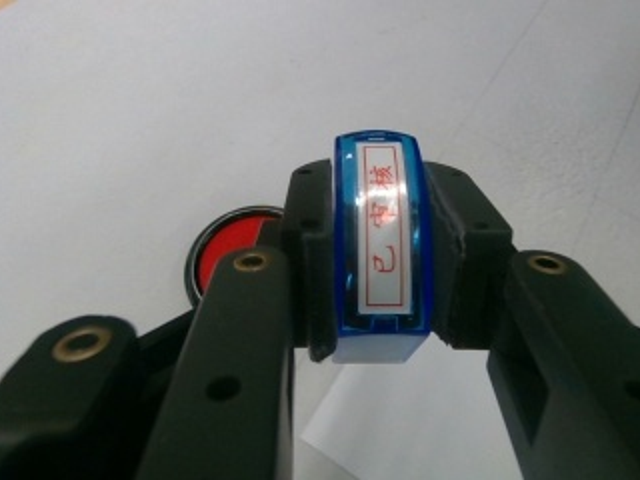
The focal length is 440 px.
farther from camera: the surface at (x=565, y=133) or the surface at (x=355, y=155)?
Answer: surface at (x=565, y=133)
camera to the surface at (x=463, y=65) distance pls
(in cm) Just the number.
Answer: 29.9
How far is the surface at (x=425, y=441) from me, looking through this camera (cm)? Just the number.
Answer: 18.5
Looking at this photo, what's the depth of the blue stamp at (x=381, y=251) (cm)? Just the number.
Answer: 9.8
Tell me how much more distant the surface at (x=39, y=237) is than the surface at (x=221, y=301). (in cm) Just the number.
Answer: 15.4
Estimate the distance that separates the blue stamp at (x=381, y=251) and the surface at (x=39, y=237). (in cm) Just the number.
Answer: 19.9
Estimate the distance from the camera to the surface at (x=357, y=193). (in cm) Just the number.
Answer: 10.2
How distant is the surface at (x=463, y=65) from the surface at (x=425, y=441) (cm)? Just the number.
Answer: 24.5
